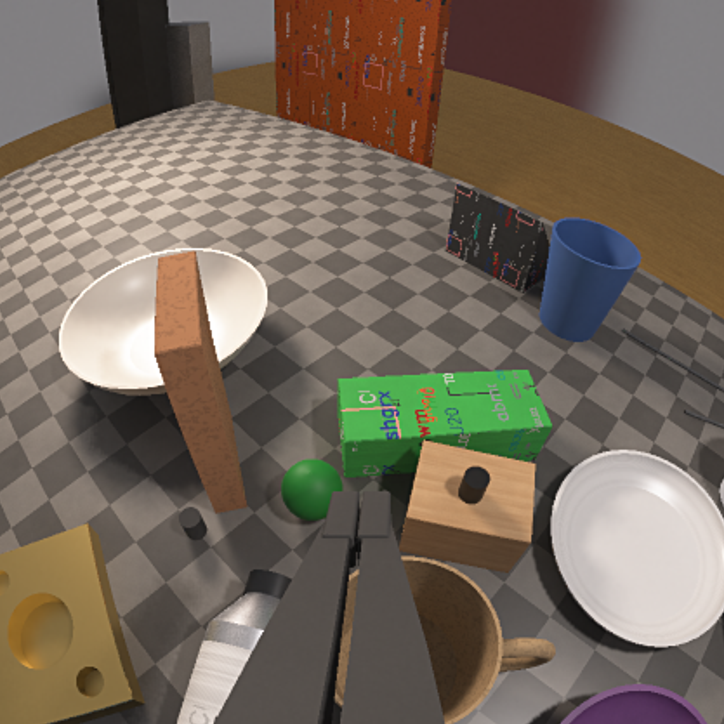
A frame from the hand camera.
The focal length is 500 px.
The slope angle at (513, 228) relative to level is 90°.
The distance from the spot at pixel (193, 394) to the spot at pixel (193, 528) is 10.5 centimetres.
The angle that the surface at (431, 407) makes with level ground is 0°.
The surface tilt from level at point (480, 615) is 88°.
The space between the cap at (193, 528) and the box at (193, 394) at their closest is 1.0 centimetres.
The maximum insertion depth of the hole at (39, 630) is 1.6 centimetres.
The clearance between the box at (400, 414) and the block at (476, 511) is 0.5 centimetres.
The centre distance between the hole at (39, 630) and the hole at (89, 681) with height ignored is 4.8 centimetres.
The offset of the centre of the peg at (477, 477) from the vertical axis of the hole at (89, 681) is 24.8 centimetres.
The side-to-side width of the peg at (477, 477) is 1.5 centimetres.
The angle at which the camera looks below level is 44°.
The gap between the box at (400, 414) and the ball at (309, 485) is 1.0 centimetres.
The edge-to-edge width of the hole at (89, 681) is 1.9 centimetres.
